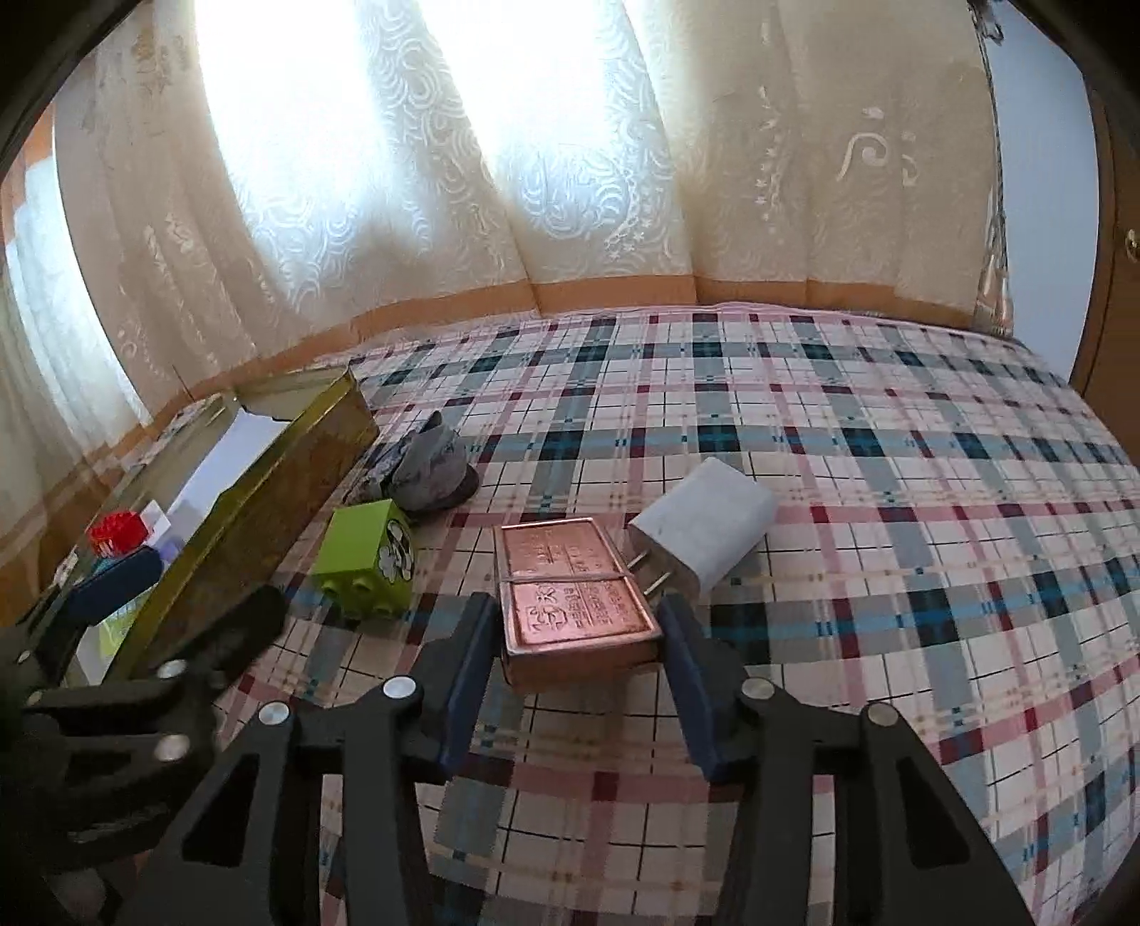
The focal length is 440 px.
**Question:** Suppose the planner flips the frame vertically. Which side, left or right, holds the green block at [365, 560]? Answer in JSON.
**Answer:** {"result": "left"}

**Question:** A hand reaching in from which edge of the photo is less likely to knock the green block at [365, 560], left or right? Answer in JSON.
**Answer:** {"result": "right"}

